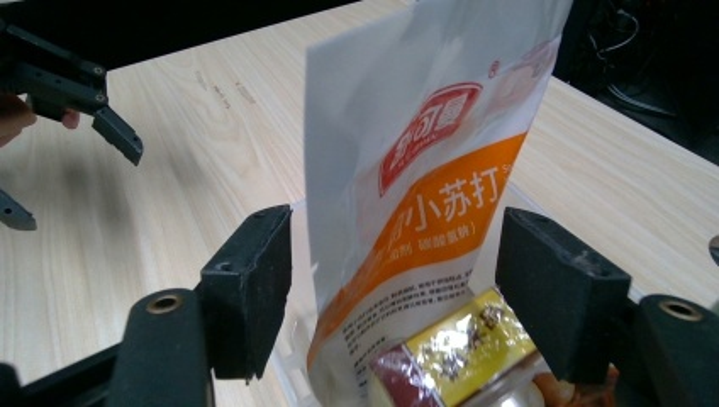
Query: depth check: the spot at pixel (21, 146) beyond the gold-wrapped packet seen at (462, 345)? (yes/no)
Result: Yes.
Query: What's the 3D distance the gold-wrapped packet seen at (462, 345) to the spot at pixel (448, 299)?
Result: Straight line: 1.6cm.
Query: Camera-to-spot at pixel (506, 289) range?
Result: It's roughly 10.0cm from the lens.
